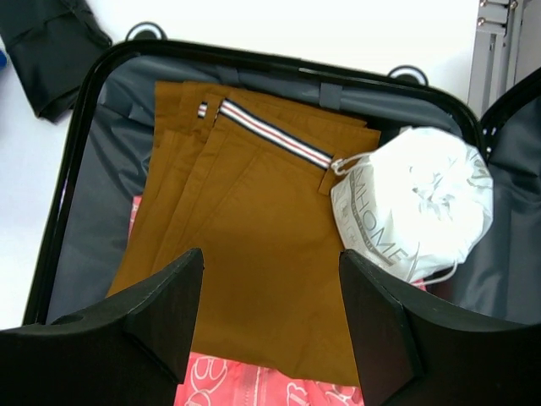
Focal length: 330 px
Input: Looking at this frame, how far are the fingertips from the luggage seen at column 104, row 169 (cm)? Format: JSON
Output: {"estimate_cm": 30.0}
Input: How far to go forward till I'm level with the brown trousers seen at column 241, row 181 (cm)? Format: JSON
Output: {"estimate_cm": 17.8}
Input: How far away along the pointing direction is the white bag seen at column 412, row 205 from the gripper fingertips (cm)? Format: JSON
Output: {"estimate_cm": 9.6}
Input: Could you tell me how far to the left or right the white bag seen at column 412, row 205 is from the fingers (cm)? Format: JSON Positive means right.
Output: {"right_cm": 11.4}
